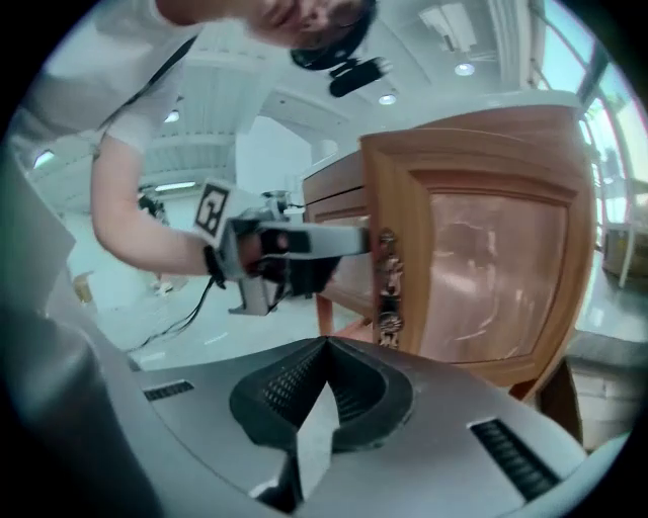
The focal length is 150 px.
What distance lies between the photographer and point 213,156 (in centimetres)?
321.8

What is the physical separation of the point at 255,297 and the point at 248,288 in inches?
0.60

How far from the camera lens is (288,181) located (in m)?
3.98

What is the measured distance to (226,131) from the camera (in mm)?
2426

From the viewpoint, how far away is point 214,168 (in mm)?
3847

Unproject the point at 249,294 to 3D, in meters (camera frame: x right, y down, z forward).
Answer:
(-0.105, 0.049, 0.187)

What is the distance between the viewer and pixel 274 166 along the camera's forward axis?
3.55 m

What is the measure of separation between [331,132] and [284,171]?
6184 mm

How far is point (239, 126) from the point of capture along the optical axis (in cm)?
218.1

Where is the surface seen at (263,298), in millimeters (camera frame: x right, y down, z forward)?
(-83, 53, 185)

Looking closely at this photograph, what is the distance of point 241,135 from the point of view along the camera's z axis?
2449mm

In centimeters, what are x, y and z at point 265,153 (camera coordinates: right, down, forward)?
(-156.5, -263.8, 322.7)

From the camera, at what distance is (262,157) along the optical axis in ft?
10.30

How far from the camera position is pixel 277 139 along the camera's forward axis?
3.61m
